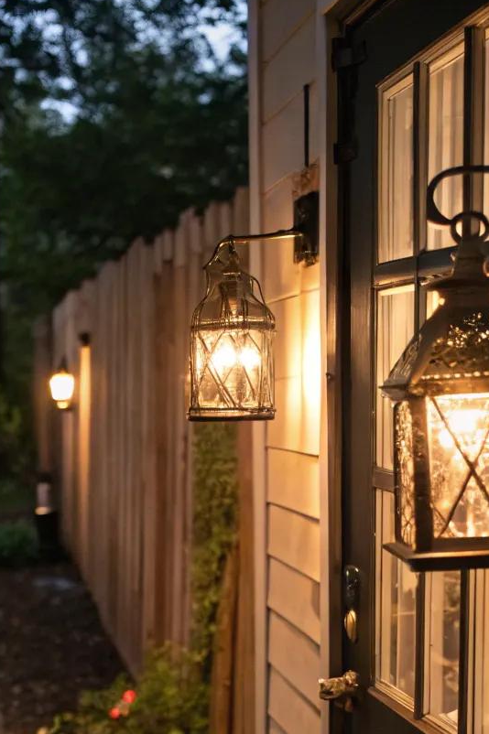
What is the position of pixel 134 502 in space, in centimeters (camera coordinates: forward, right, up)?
(664, -61, -75)

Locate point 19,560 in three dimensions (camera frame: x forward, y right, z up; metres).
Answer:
(10.31, -1.93, -1.66)

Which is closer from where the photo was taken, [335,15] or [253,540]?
[335,15]

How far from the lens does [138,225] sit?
53.9ft

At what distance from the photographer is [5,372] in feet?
70.4

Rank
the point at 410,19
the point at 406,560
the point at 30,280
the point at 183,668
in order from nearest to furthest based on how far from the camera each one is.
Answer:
the point at 406,560 → the point at 410,19 → the point at 183,668 → the point at 30,280

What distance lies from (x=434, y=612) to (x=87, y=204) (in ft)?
48.1

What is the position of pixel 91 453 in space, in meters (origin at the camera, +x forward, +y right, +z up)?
(8.54, -1.08, -0.61)

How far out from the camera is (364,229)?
269 cm

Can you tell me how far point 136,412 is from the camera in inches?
255

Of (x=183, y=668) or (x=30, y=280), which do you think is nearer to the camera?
(x=183, y=668)

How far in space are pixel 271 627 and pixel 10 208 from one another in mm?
14474

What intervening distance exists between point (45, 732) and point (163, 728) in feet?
3.07

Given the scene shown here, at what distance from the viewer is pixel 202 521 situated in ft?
15.5

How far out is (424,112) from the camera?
236 cm

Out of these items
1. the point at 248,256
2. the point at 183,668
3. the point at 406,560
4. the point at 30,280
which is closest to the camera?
the point at 406,560

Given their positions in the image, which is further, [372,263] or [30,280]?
[30,280]

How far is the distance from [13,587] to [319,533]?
696 centimetres

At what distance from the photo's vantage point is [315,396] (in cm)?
300

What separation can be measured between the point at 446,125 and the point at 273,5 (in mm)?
1341

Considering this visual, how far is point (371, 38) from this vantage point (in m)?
2.64

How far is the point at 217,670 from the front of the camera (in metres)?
4.43

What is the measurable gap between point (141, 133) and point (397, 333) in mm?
14265
